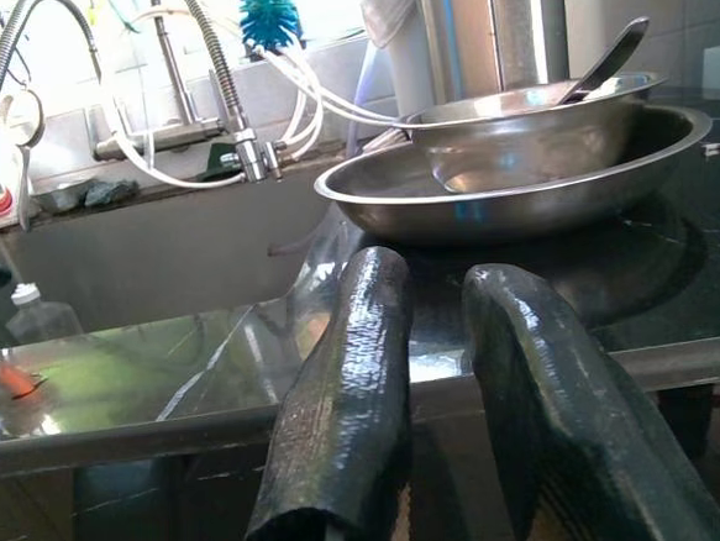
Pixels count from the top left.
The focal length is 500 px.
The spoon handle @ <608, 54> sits 238 millimetres from the camera.
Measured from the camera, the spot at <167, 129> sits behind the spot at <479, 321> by 520 millimetres.
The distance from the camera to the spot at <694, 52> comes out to 557 millimetres.
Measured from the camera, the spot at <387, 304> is 79 millimetres away.
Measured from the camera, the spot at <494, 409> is 77 millimetres away.
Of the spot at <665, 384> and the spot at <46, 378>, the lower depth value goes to the spot at <665, 384>.
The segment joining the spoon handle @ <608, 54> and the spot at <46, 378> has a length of 300 millimetres.
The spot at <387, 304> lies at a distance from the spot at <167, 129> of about 609 millimetres.
